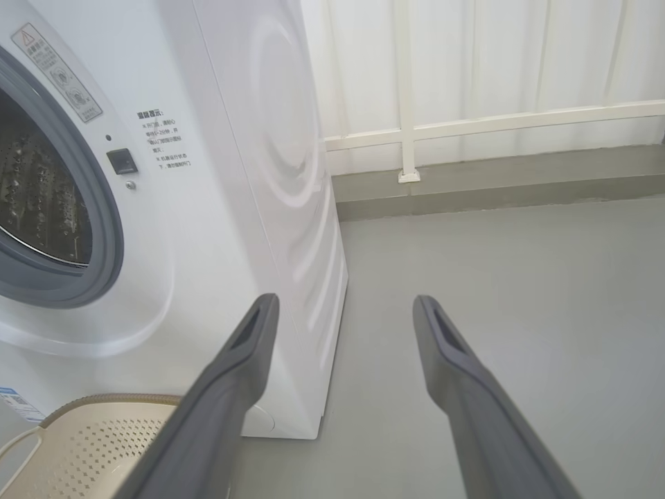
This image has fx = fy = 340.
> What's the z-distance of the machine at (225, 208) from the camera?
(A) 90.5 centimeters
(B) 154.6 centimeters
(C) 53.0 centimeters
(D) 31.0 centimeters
D
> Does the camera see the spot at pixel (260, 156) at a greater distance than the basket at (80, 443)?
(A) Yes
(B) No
B
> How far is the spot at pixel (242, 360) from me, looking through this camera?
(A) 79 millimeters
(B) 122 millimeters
A
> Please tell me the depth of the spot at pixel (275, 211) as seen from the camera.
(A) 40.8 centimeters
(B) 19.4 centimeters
A
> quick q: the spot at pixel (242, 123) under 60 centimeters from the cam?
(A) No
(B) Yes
B
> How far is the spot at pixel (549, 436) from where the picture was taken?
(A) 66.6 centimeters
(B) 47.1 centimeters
B
